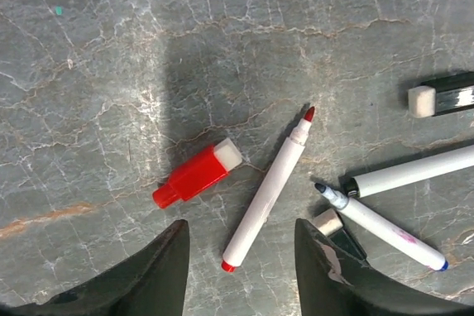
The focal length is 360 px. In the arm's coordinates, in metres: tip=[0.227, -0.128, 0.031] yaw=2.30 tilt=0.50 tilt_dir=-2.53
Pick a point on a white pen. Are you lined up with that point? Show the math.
White pen: at (348, 205)
Spot straight below the gripper: (238, 206)
Gap right in the picture ~ 0.050 m
Gap up in the picture ~ 0.002 m
Picture right, in the arm's axes = (cos(yaw), sin(yaw)) = (cos(2.30), sin(2.30)) = (-0.666, 0.746)
Picture up, in the arm's axes = (-sin(yaw), cos(yaw)) = (-0.746, -0.666)
Move = gap right * picture right + gap up * picture up = 0.050 * (-0.666, 0.746) + 0.002 * (-0.746, -0.666) = (-0.035, 0.036) m
New position = tip + move = (0.227, -0.128) + (-0.035, 0.036) = (0.192, -0.092) m
Distance to move = sqrt((-0.035)**2 + 0.036**2) = 0.050 m
Lined up (within 0.02 m)? 0.050 >= 0.02, so no
